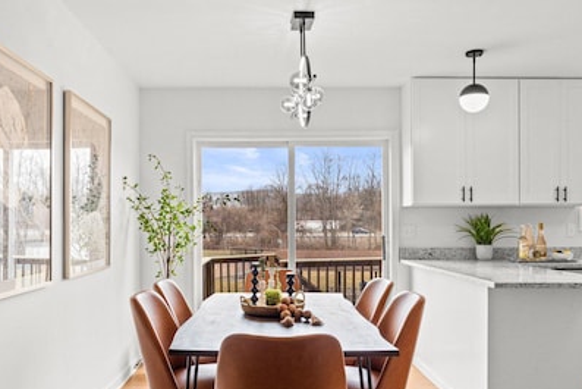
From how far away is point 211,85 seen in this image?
16.3 ft

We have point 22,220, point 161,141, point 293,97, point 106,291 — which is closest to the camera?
point 22,220

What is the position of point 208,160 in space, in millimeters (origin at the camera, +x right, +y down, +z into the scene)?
(-746, -302, 5113)

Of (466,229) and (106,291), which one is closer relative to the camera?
(106,291)

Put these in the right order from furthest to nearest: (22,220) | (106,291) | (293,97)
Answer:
(106,291) → (293,97) → (22,220)

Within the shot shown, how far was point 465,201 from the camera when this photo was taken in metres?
4.78

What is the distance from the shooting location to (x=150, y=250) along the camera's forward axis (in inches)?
191

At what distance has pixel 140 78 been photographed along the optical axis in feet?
15.4

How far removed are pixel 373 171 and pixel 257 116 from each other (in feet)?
3.79

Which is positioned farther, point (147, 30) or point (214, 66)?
point (214, 66)

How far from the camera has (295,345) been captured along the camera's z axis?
1.80 metres

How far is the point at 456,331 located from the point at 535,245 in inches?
54.5

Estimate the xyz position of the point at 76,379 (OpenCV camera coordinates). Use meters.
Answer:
(-1.25, 1.08, 3.21)

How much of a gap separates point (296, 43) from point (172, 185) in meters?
1.82

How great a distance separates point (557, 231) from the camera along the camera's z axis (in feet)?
16.9

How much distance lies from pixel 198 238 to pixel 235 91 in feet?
4.41

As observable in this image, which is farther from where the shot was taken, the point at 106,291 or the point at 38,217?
the point at 106,291

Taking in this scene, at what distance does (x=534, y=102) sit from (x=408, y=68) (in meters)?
1.16

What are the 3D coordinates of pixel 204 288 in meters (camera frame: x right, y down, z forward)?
(-0.79, 0.85, 5.07)

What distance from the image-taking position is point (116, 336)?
4130mm

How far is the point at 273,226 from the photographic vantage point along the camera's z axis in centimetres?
511

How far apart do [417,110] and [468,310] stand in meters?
1.83

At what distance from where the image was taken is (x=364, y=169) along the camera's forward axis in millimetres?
5183
